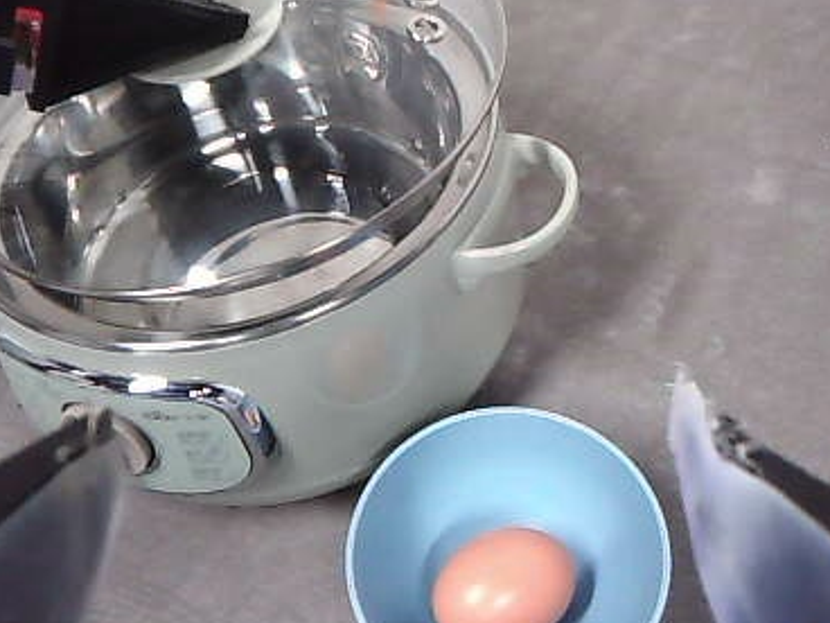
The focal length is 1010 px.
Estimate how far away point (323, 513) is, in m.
0.46
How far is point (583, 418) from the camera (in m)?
0.47
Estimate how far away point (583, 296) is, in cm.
52.1
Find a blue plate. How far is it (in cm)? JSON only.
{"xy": [409, 524], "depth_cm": 41.8}
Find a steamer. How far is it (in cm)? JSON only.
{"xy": [343, 355], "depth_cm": 37.9}
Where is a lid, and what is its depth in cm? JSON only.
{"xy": [240, 107], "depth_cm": 51.8}
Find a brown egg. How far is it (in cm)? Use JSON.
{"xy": [504, 588], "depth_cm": 38.4}
